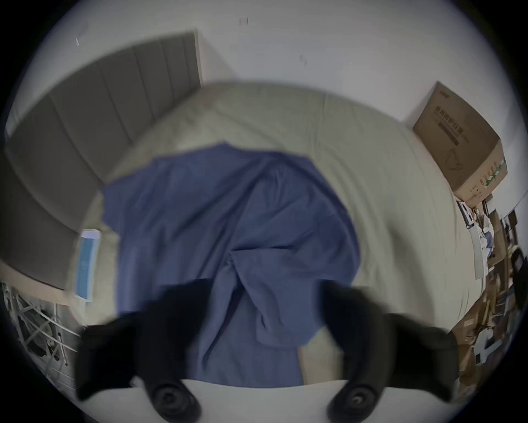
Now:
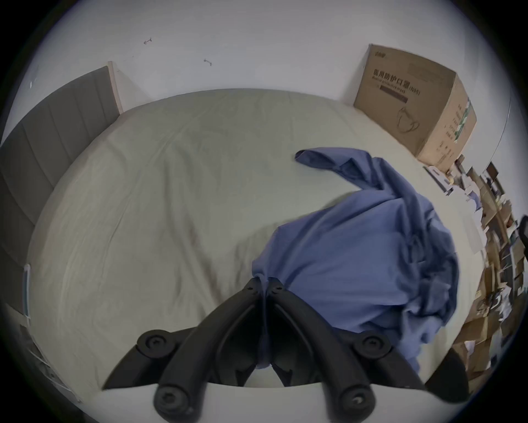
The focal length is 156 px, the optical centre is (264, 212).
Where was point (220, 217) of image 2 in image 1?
[380, 220]
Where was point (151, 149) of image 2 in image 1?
[303, 145]
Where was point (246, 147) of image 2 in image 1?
[375, 171]
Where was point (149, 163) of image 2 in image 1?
[314, 162]
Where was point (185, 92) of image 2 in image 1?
[275, 80]
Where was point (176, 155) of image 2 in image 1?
[334, 162]
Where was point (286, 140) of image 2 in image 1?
[392, 170]
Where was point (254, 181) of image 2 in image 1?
[388, 200]
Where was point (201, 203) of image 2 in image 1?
[369, 209]
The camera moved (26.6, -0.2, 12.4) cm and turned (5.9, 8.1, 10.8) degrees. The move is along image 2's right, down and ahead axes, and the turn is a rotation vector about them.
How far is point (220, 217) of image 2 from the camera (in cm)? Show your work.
Same point in image 1: (380, 220)
Lens distortion: too large to triangulate
Estimated depth: about 18.6 cm
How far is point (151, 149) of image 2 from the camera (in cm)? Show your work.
Same point in image 1: (303, 145)
Lens distortion: too large to triangulate
Estimated depth: about 26.9 cm
